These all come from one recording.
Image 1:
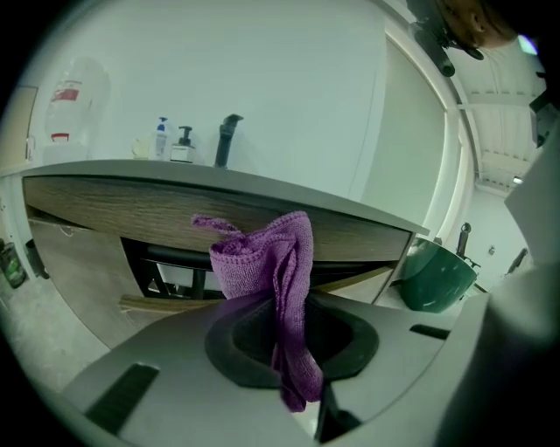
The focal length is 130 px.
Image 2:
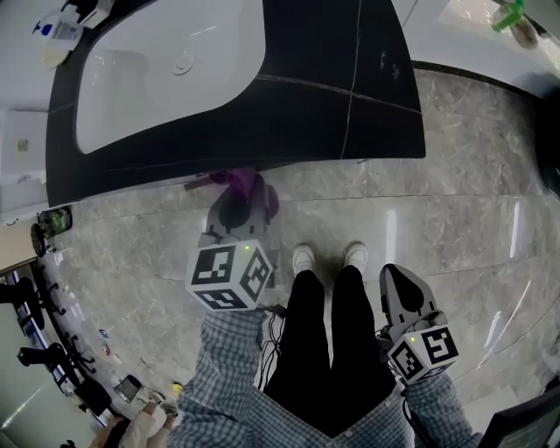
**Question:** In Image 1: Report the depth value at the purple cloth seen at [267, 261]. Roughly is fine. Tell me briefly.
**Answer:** Close to 0.09 m.

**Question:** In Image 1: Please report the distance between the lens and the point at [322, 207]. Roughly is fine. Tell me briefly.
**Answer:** About 0.11 m from the camera.

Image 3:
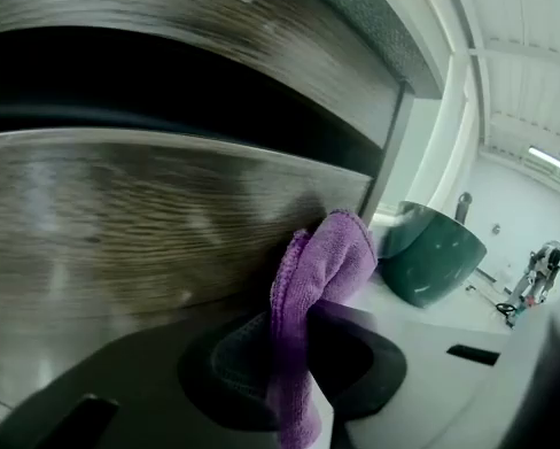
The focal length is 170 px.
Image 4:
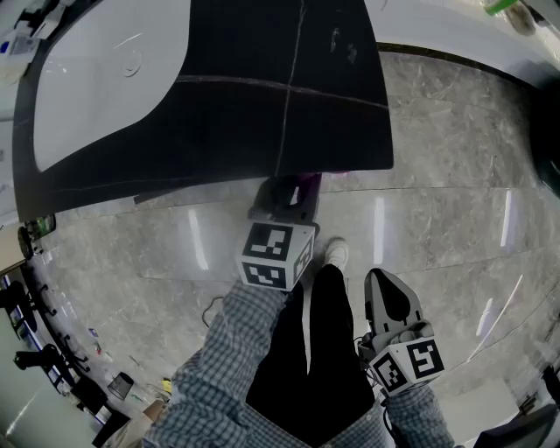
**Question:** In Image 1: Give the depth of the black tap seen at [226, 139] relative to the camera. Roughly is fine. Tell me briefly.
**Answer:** Roughly 0.38 m from the viewpoint.

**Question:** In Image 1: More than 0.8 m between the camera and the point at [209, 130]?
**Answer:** no

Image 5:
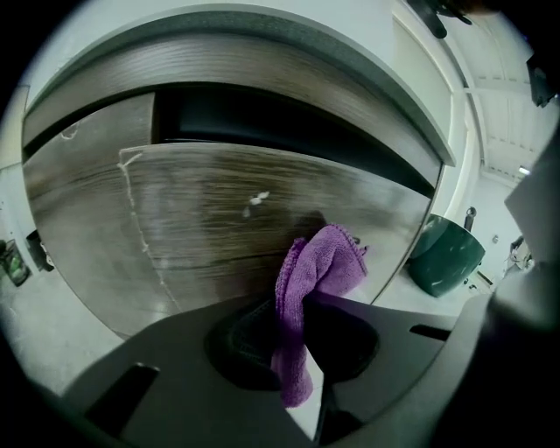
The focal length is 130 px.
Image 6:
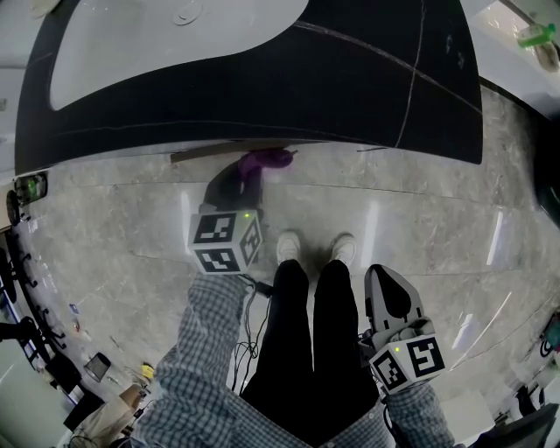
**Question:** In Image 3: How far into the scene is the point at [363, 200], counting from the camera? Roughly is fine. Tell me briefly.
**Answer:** 0.12 m, roughly.

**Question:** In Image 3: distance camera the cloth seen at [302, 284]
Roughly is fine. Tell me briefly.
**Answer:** 0.09 m or so.

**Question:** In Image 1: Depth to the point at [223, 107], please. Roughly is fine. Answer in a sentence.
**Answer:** It's about 0.40 m away.

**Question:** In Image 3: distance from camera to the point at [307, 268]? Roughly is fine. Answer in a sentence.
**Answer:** That's 0.09 m.

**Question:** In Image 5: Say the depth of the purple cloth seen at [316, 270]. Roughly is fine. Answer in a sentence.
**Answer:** It's roughly 0.09 m from the lens.

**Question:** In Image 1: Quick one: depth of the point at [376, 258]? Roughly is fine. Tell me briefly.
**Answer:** Somewhere near 0.16 m.

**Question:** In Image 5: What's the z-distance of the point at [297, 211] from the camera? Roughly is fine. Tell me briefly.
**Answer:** Somewhere near 0.08 m.

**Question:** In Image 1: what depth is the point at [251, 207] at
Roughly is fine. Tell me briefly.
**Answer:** Around 0.10 m.

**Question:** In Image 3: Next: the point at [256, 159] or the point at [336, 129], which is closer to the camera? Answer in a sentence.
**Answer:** The point at [256, 159] is nearer the lens.

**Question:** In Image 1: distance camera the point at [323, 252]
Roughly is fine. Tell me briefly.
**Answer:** 0.13 m from the camera.

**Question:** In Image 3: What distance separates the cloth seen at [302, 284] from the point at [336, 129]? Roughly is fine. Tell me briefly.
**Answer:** About 0.09 m, straight-line.

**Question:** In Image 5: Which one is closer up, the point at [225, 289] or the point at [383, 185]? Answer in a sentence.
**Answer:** The point at [225, 289] is closer.

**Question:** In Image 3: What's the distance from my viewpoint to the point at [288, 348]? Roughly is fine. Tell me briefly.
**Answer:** Roughly 0.08 m.

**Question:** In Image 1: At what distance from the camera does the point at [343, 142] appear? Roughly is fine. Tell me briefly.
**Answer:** Looks like 0.55 m.

